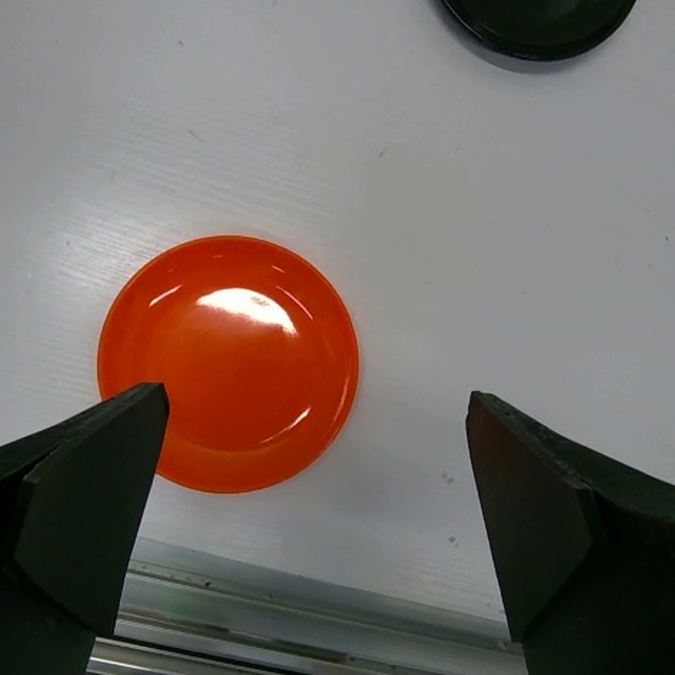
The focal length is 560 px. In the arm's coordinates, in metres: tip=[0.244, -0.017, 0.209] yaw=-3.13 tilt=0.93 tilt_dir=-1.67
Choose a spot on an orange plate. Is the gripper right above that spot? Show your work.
Orange plate: pixel (231, 321)
Spot straight below the gripper: (278, 377)
Error right in the image ≈ -0.029 m
Error up in the image ≈ 0.033 m
Image right, in the arm's axes = (cos(yaw), sin(yaw)) = (cos(-3.13), sin(-3.13)) = (-1.000, -0.012)
Image up, in the arm's axes = (-sin(yaw), cos(yaw)) = (0.012, -1.000)
Move = error right × image right + error up × image up = -0.029 × (-1.000, -0.012) + 0.033 × (0.012, -1.000) = (0.029, -0.033) m
Target = tip + move = (0.244, -0.017) + (0.029, -0.033) = (0.273, -0.050) m
Distance to move = √(0.029² + (-0.033)²) = 0.044 m
Lined up (within 0.02 m)? 0.044 ≥ 0.02, so no
